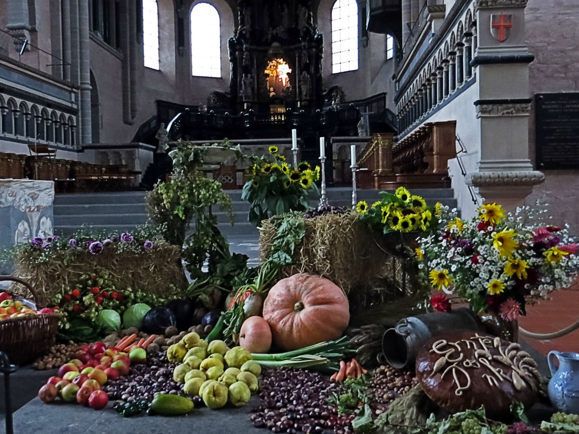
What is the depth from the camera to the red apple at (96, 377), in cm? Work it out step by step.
Edges: (89, 372), (106, 381)
True span across the view ≈ 10.4 cm
Span in pixels = √((106 − 89)² + (381 − 372)²) = 19 px
Focal length ≈ 580 px
Distance from the camera = focal length × true span ÷ span in pixels = 580 × 10.4 ÷ 19 = 317.5 cm
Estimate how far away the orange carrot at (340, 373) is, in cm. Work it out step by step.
Edges: (344, 361), (336, 381)
True span across the view ≈ 11.7 cm
Span in pixels = √((344 − 336)² + (381 − 361)²) = 22 px
Distance from the camera = focal length × true span ÷ span in pixels = 580 × 11.7 ÷ 22 = 308.5 cm
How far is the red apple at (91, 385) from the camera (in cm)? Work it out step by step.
Edges: (80, 387), (100, 389)
True span across the view ≈ 10.4 cm
Span in pixels = √((100 − 80)² + (389 − 387)²) = 20 px
Distance from the camera = focal length × true span ÷ span in pixels = 580 × 10.4 ÷ 20 = 301.6 cm
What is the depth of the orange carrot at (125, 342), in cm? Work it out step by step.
Edges: (117, 349), (135, 333)
True span across the view ≈ 15.4 cm
Span in pixels = √((135 − 117)² + (349 − 333)²) = 24 px
Distance from the camera = focal length × true span ÷ span in pixels = 580 × 15.4 ÷ 24 = 372.2 cm
